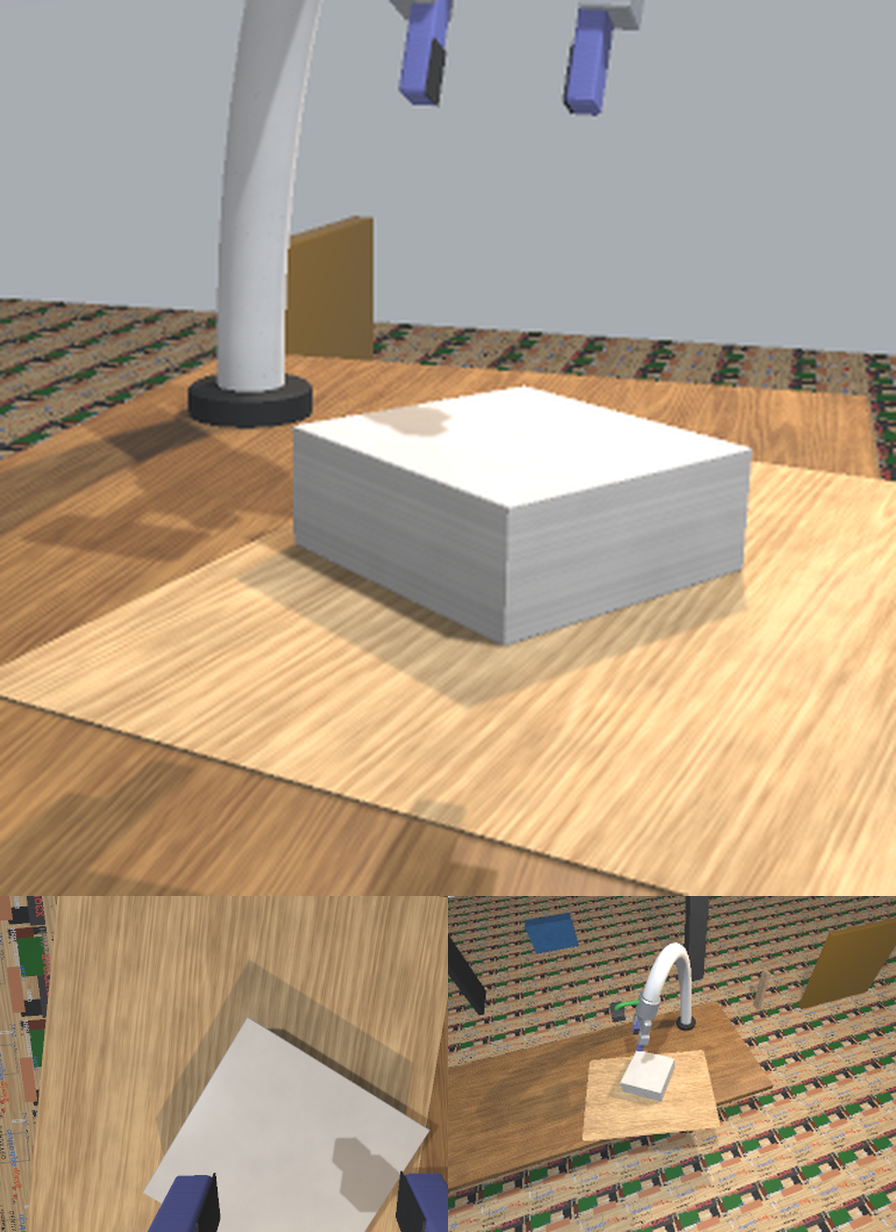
Input: which is deeper the point at 363,946 or the box at 290,1155
Answer in a sentence.
Output: For the point at 363,946 versus the box at 290,1155, the deeper object is the point at 363,946.
Input: Determine the distance from the box at 290,1155 to the point at 391,1053. No need to be exact. Answer in a sentence.
Output: The direct distance between the box at 290,1155 and the point at 391,1053 works out to 144 mm.
Input: Which is closer to where the photo was taken from, the point at 9,922 or the point at 441,1011? Answer in a sentence.
Output: Between the point at 9,922 and the point at 441,1011, the one that comes first in depth is the point at 441,1011.
Input: Which has the lower depth value, the point at 391,1053 or the point at 291,1065? Answer in a sentence.
Output: The nearer to the camera, of the point at 391,1053 and the point at 291,1065, is the point at 291,1065.
Input: What's the distance from my viewpoint to the point at 243,1044? No need to be exact. Answer in a sentence.
Output: The camera sees the point at 243,1044 at a depth of 304 mm.
Input: depth of the point at 441,896
No need to be exact. Answer in a sentence.
Output: The distance from the camera to the point at 441,896 is 348 mm.
